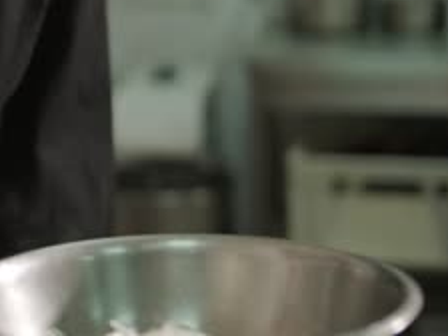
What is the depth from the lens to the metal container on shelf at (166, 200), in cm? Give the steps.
Edges: (114, 196), (230, 194)
True span across the line of sight ≈ 21.2 cm
Span in the image = √((230 - 114)² + (196 - 194)²) = 116 px
Focal length ≈ 1400 px
Depth = focal length · true span / span in the image = 1400 · 21.2 / 116 = 255.9 cm
